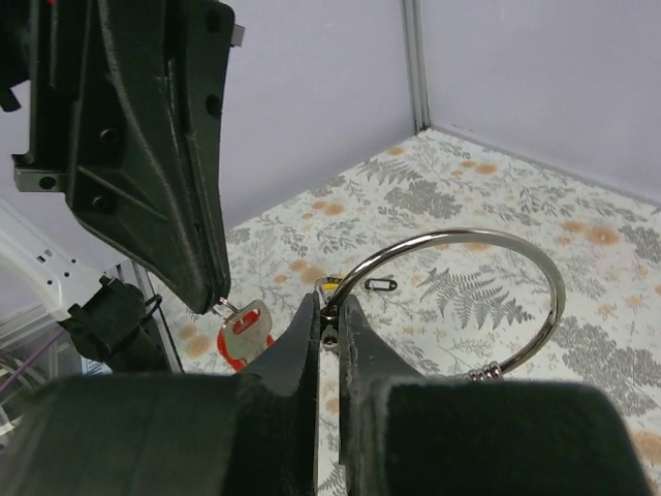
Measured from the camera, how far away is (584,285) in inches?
20.45

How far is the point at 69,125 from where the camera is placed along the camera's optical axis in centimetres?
16.7

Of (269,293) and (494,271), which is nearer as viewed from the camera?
(494,271)

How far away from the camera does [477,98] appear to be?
0.837 metres

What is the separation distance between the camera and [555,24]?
628 mm

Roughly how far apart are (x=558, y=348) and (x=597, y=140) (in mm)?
401

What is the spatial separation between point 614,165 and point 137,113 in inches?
29.40

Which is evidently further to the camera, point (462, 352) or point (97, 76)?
point (462, 352)

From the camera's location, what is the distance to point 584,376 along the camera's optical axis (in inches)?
16.90

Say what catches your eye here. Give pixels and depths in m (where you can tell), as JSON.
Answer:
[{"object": "silver wire keyring", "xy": [470, 244]}, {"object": "small black clip", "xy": [380, 283], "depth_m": 0.598}, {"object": "yellow tag", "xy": [333, 279]}, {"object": "red-tagged key", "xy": [241, 333]}]

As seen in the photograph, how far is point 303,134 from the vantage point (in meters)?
0.874

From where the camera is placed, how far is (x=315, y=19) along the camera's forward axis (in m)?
0.770

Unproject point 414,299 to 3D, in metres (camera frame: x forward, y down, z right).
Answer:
(0.565, 0.065, 0.112)

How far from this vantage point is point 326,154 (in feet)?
3.038

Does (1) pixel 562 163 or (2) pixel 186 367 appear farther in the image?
(1) pixel 562 163

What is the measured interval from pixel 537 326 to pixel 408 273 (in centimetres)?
19.0

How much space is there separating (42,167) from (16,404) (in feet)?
1.975

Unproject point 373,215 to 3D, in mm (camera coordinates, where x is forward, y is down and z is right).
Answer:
(738, -68, 71)
